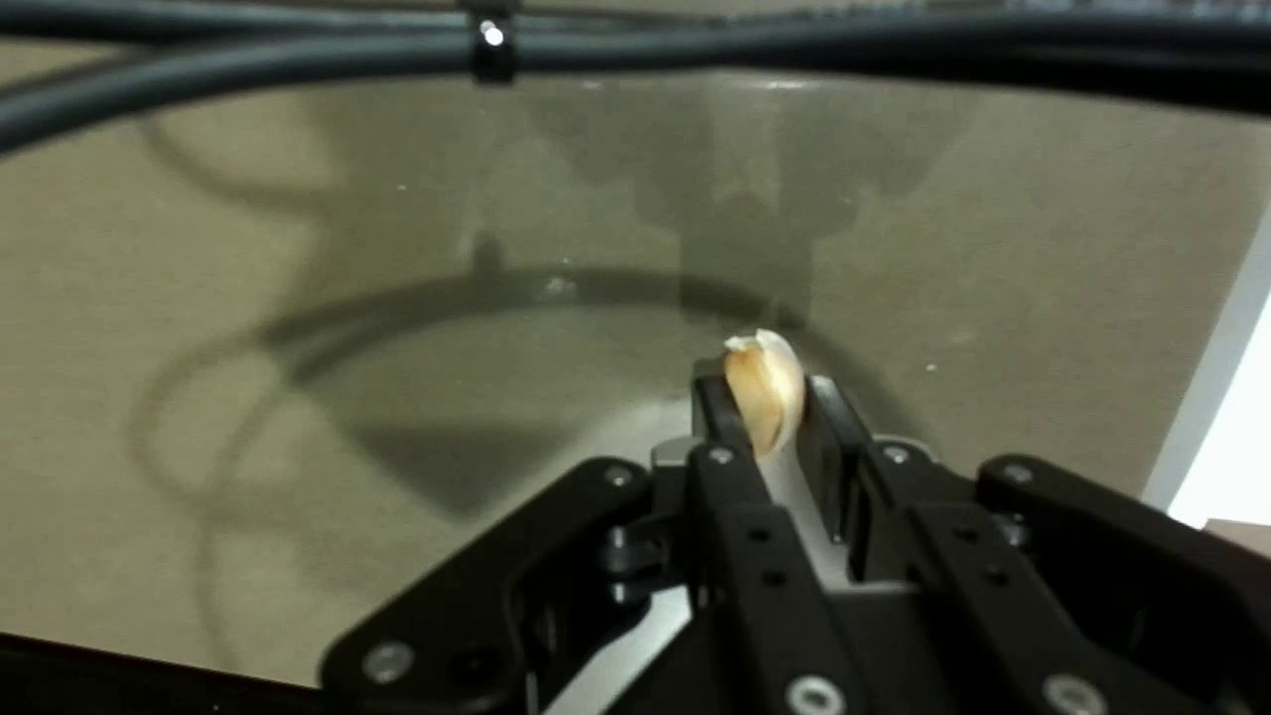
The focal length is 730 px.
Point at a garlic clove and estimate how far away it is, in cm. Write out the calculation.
Location: (761, 360)
Edges: (749, 336), (789, 440)
Size in pixels = √((789 − 749)² + (440 − 336)²) = 111 px
Real size ≈ 2.6 cm
Depth = focal length × real size / size in pixels = 730 × 2.6 / 111 = 17.1 cm
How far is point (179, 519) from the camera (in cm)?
21.7
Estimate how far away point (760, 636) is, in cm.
7.7
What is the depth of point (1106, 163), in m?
0.180
